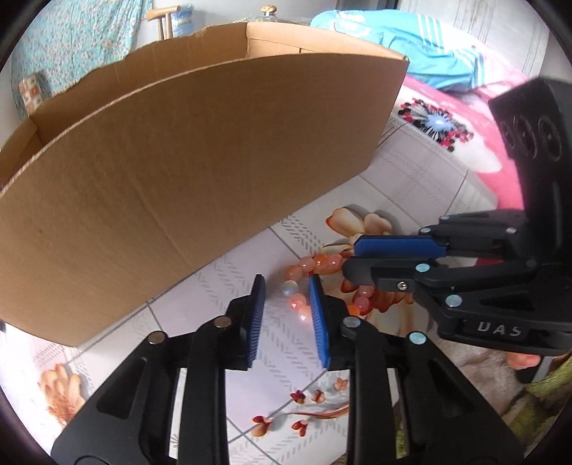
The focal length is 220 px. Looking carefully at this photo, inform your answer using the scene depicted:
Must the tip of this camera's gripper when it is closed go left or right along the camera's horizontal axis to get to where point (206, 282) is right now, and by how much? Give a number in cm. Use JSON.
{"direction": "left", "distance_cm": 5.1}

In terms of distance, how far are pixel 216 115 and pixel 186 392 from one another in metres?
0.084

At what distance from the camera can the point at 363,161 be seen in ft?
0.582

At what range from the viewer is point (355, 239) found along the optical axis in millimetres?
155

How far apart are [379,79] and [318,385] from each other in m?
0.178

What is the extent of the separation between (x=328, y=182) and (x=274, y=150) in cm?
7.8

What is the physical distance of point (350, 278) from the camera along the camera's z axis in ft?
0.408

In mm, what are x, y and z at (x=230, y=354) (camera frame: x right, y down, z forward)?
(-19, 42, 63)

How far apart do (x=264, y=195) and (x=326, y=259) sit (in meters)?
0.061

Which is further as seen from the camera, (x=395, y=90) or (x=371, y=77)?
(x=395, y=90)

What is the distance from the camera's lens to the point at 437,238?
114 millimetres

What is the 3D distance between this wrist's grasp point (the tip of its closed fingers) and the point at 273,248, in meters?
0.028

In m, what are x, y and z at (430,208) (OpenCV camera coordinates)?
(0.133, -0.018, 0.174)

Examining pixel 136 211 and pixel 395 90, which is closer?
pixel 136 211

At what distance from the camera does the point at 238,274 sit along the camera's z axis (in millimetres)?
135

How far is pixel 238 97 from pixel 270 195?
67 mm

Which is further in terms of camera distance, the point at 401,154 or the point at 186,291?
the point at 401,154

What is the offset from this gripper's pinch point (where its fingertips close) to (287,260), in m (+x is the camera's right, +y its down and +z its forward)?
(0.000, -0.014, 0.012)

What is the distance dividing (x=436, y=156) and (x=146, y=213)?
27.3cm

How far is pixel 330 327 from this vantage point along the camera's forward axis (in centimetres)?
7.7

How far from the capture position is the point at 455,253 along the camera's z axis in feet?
0.366

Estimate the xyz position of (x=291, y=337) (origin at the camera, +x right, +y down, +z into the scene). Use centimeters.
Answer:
(0.2, 6.3, 11.6)

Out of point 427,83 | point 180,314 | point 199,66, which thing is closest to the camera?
point 180,314

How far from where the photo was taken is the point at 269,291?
0.130m

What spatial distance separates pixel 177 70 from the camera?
18.8cm

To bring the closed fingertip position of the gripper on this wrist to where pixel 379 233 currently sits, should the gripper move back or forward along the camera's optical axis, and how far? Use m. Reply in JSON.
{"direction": "forward", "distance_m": 0.029}

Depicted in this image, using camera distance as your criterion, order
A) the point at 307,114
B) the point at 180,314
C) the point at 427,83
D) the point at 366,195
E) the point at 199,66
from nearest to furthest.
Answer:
the point at 307,114, the point at 180,314, the point at 366,195, the point at 199,66, the point at 427,83
